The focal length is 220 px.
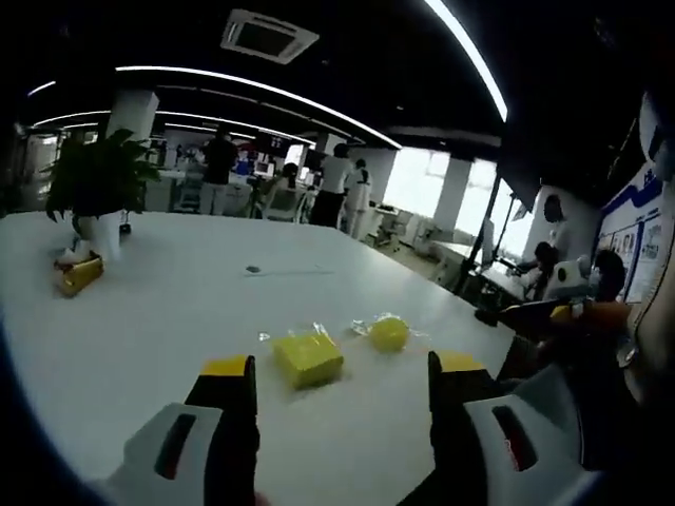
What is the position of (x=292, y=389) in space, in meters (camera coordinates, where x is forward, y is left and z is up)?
(0.272, 0.071, -0.195)

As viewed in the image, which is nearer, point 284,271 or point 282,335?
point 282,335

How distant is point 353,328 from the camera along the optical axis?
1.522 feet

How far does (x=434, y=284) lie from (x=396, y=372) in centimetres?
62.2

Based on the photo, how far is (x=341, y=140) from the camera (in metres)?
6.576

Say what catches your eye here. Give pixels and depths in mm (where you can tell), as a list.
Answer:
- round block (388, 333): 415 mm
- potted plant (100, 178)
- white round table (158, 316): 289 mm
- square block (308, 356): 295 mm

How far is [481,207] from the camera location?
413.3 cm

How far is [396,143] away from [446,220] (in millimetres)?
2505

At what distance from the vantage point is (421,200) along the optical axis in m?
5.219

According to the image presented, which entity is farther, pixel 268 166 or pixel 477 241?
pixel 268 166

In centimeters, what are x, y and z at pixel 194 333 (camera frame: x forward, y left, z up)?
(29.9, 24.8, -13.5)

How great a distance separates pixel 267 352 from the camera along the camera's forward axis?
12.86 inches

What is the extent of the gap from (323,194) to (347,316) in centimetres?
264.8

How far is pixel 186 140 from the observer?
4.514 metres

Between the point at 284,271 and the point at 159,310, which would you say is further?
the point at 284,271

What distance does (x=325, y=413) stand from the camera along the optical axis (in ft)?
0.805

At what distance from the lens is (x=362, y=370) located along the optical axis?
13.66 inches

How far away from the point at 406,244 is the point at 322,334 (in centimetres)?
510.1
